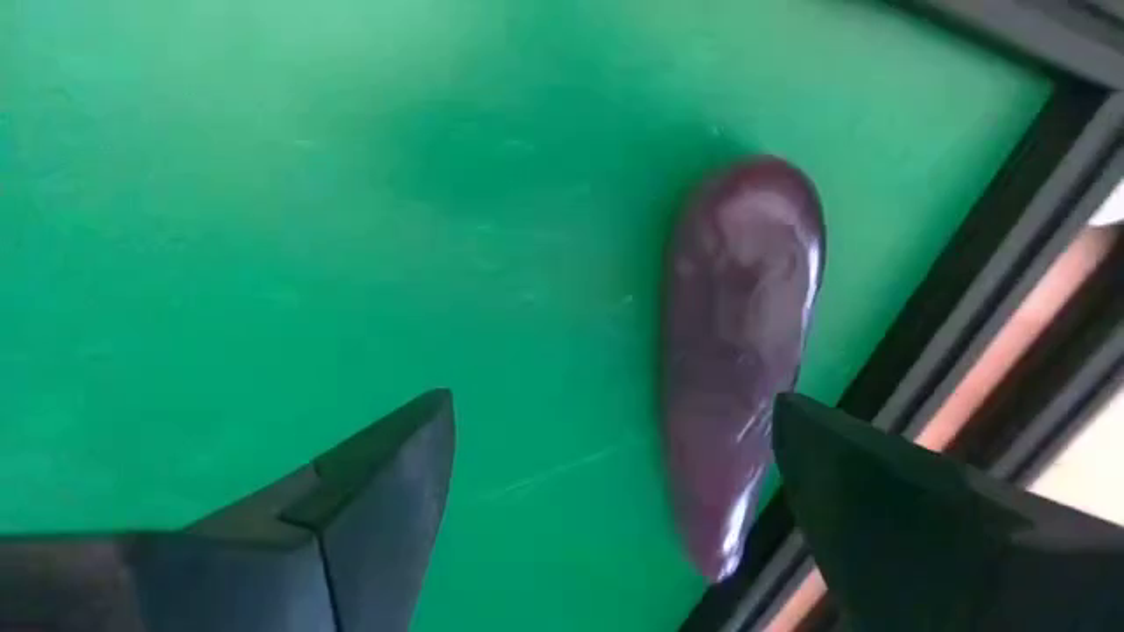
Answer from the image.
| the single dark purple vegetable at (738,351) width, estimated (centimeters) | 3.9 |
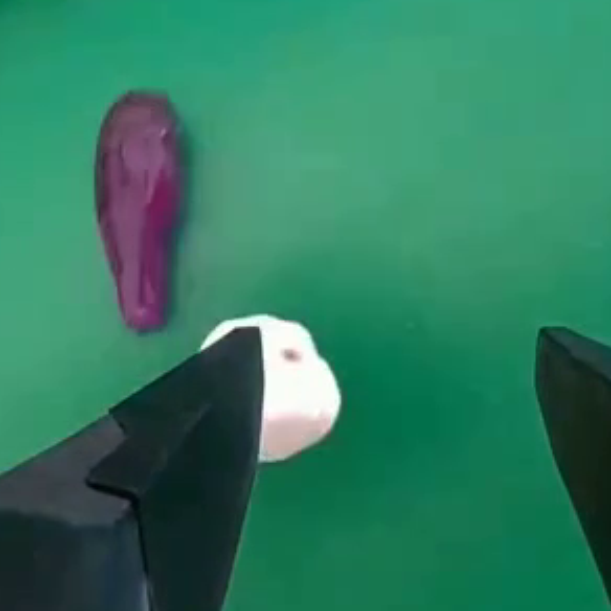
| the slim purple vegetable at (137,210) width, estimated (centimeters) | 2.0 |
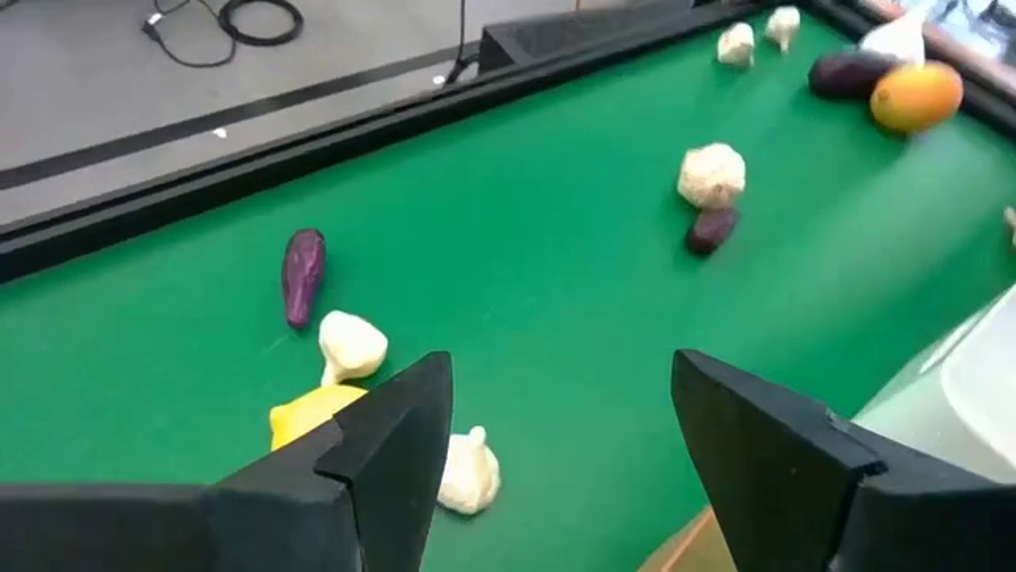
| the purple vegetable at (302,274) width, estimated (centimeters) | 2.1 |
